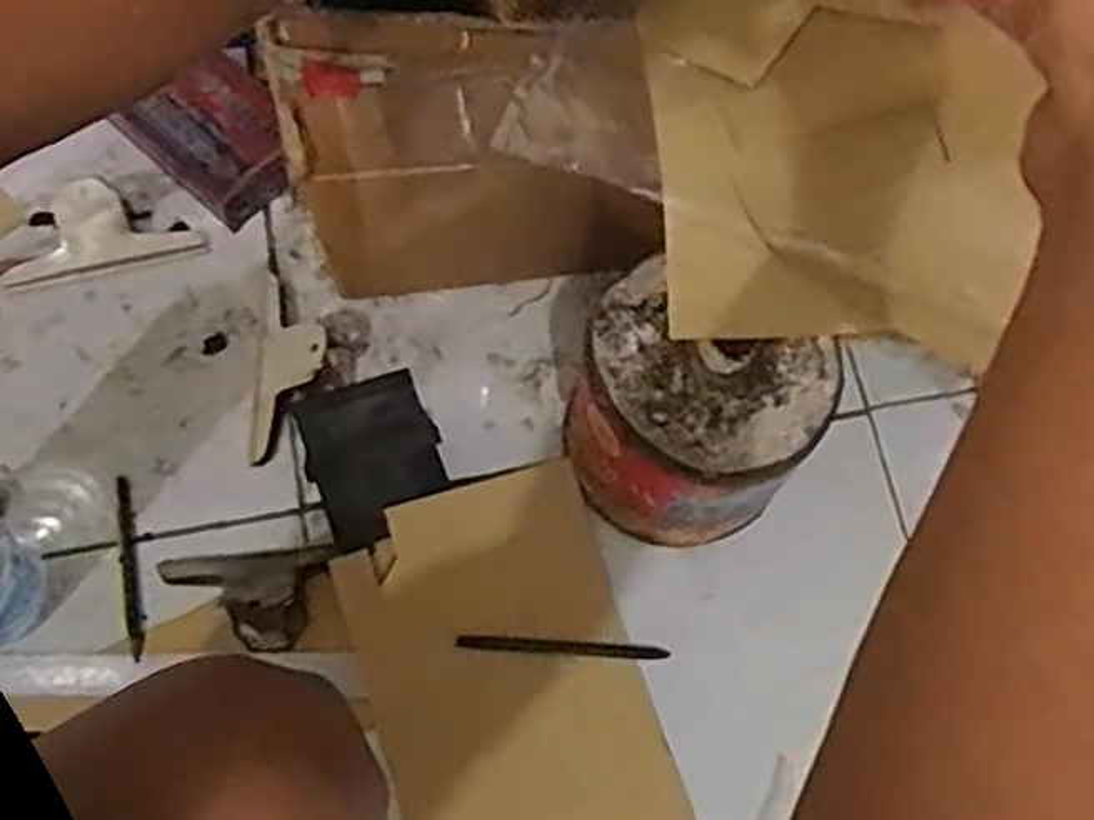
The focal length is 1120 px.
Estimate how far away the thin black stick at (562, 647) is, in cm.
72.6
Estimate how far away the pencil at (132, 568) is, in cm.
73.1
